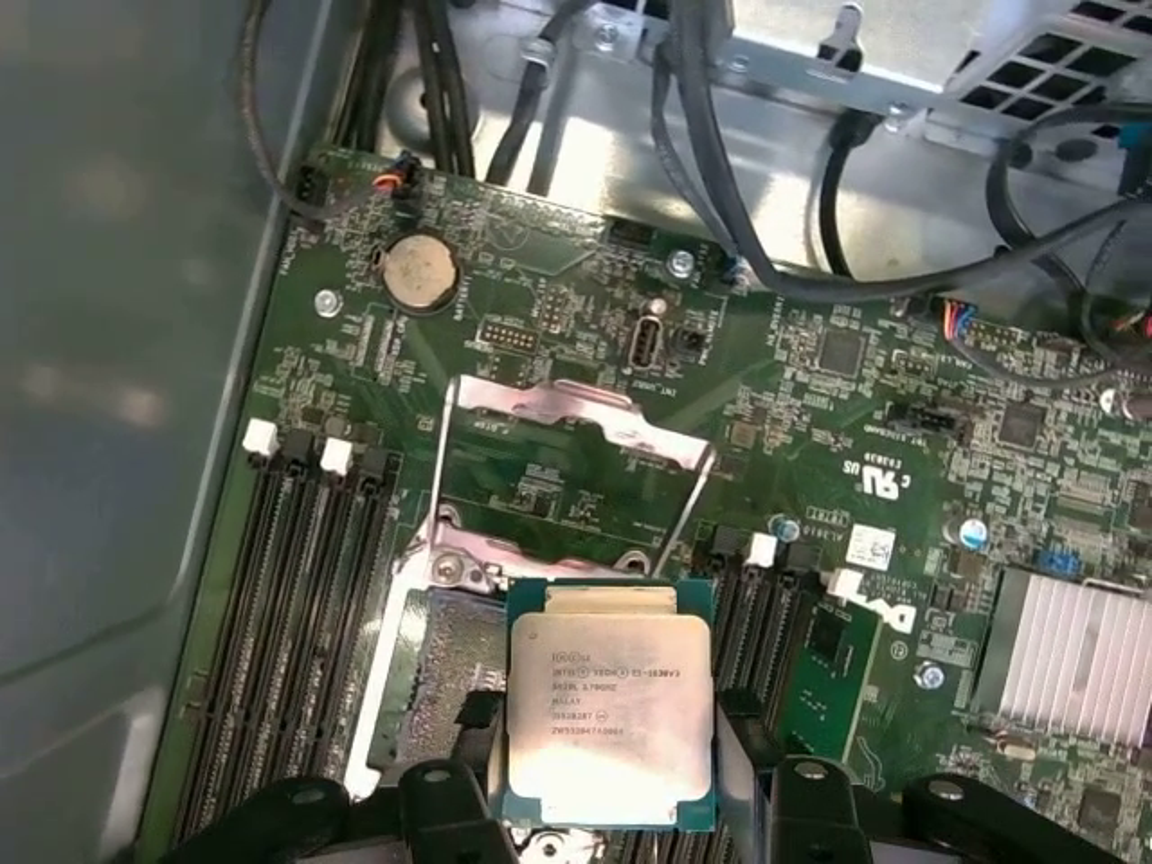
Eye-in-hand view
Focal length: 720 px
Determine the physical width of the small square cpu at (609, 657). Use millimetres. 43 mm
